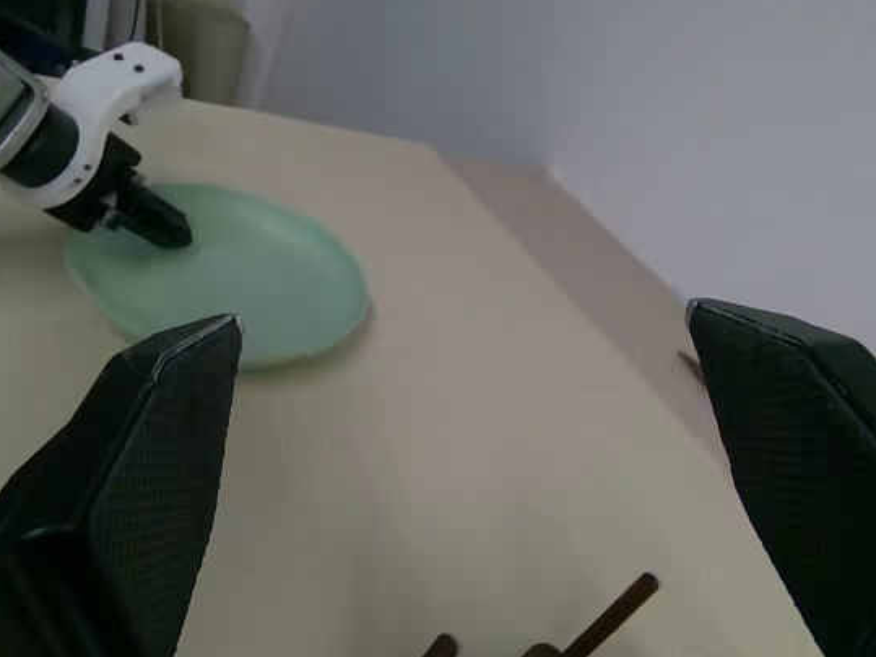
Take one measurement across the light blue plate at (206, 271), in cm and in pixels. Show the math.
Real span ≈ 20.1 cm
Endpoints: (70, 235), (365, 313)
Span in pixels = √((365 − 70)² + (313 − 235)²) = 305 px
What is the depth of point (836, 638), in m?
0.070
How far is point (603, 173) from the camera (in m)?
0.795
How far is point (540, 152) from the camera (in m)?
0.869
